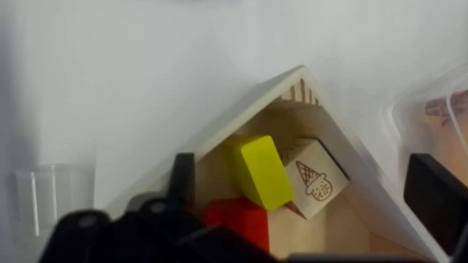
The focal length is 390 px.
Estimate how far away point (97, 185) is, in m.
0.21
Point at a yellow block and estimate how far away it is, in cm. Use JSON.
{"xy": [256, 167], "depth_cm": 17.2}
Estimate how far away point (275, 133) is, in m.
0.23
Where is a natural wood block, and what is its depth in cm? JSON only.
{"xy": [319, 179], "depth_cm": 20.3}
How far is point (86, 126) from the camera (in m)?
0.21
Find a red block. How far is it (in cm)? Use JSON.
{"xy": [235, 213], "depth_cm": 19.7}
